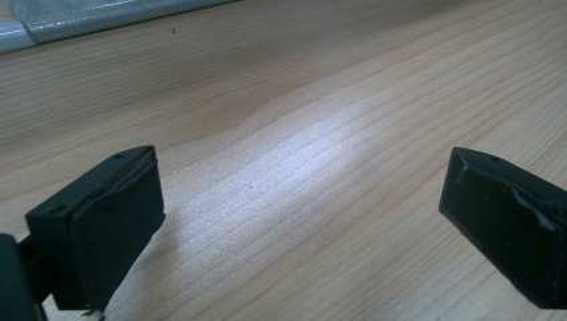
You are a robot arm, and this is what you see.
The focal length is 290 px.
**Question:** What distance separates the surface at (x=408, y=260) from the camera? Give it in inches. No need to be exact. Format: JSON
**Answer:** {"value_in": 5}

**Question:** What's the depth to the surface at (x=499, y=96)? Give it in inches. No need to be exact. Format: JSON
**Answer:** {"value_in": 7}

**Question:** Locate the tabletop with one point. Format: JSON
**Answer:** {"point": [301, 167]}

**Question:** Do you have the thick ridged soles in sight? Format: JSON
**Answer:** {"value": false}

